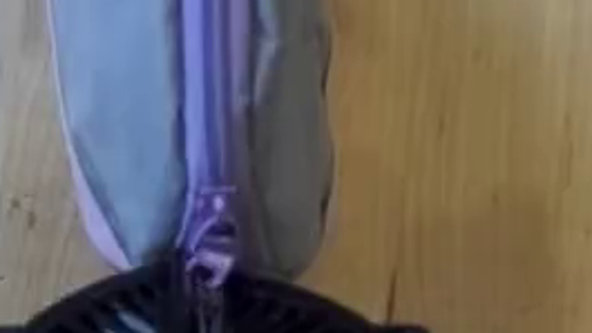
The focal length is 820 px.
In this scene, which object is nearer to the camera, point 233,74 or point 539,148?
point 233,74

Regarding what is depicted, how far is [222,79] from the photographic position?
0.191 m

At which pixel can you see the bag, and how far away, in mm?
[186,45], 192 mm

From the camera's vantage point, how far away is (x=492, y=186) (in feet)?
0.992

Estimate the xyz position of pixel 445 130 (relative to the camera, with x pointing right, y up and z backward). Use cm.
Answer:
(5.2, 1.2, -30.1)

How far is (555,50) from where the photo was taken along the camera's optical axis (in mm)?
316

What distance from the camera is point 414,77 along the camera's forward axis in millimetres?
302

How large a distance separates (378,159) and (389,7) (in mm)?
55

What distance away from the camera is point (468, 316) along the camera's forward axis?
0.293m

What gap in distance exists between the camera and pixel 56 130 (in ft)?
0.884

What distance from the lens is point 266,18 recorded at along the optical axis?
0.199 m

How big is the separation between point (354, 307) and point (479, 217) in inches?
2.19

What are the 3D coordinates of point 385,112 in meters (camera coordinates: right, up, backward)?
(0.031, 0.018, -0.297)

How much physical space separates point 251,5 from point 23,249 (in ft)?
0.395

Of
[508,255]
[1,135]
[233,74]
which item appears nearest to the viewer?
[233,74]

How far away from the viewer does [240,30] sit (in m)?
0.195

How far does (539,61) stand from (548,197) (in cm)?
5.0

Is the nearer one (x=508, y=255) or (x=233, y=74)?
(x=233, y=74)
